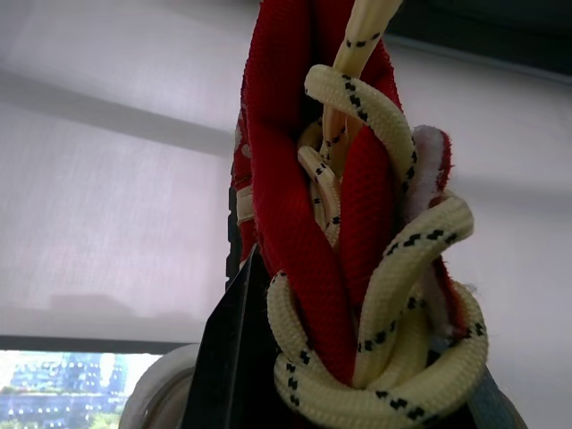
**How far is pixel x=239, y=194 away from pixel x=396, y=320? Answer in centimeters.**
Approx. 5.8 cm

**Which of pixel x=239, y=194 and pixel x=337, y=91 is at the greater distance from the camera?**
Pixel x=239, y=194

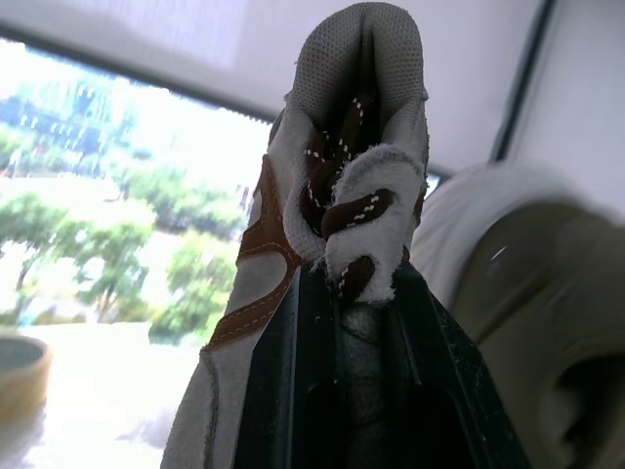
**How far is pixel x=247, y=276 away from pixel x=314, y=323? Answer in centimeters.**
Approx. 4.1 cm

**Which of pixel x=280, y=206 and pixel x=374, y=353 is at the greater distance from the camera?**
Pixel x=280, y=206

